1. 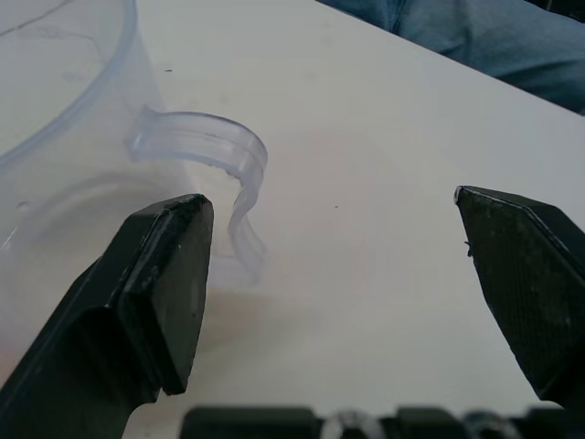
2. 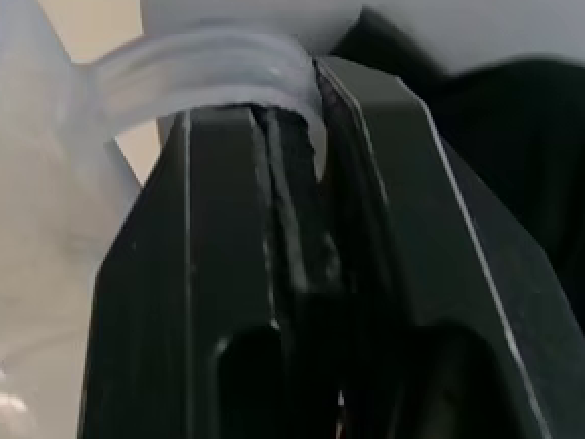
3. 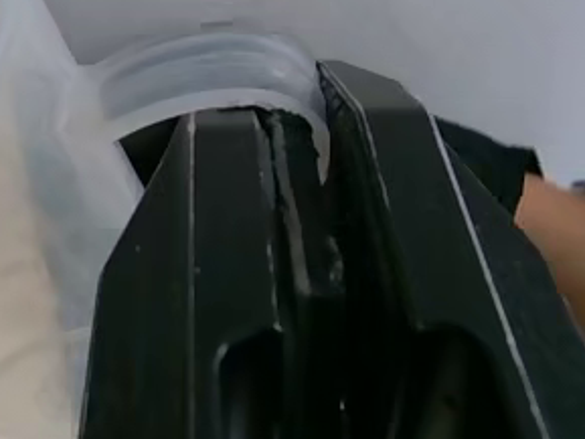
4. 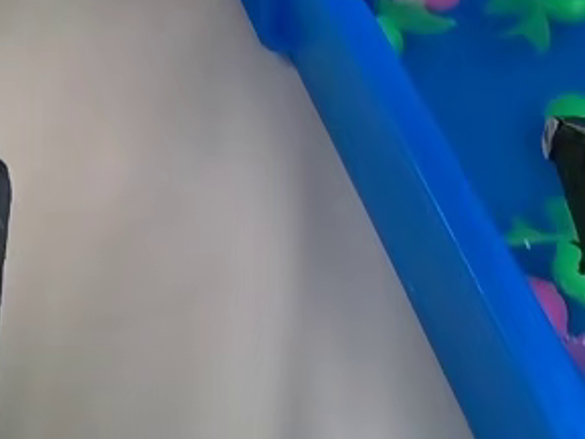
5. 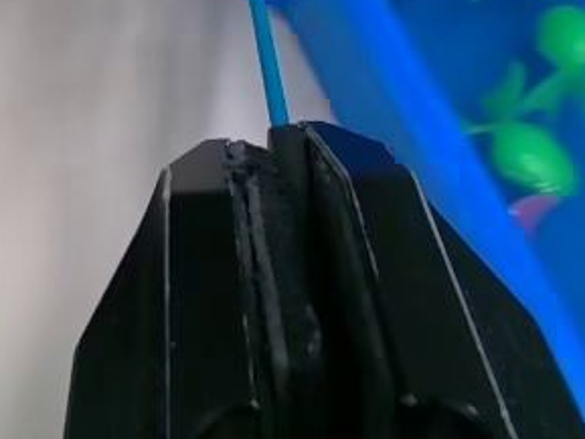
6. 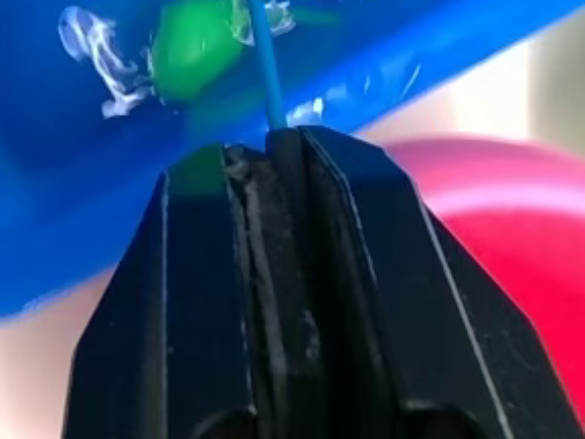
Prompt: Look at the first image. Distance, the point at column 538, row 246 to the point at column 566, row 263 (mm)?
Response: 6

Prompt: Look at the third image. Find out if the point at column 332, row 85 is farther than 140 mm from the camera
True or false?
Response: false

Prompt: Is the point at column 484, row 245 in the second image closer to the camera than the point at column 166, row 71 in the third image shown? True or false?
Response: true

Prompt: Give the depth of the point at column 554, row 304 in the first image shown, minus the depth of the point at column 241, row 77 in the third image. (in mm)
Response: -25

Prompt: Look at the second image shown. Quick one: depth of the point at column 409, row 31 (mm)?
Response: 796

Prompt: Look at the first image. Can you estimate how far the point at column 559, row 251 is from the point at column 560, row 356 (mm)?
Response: 18

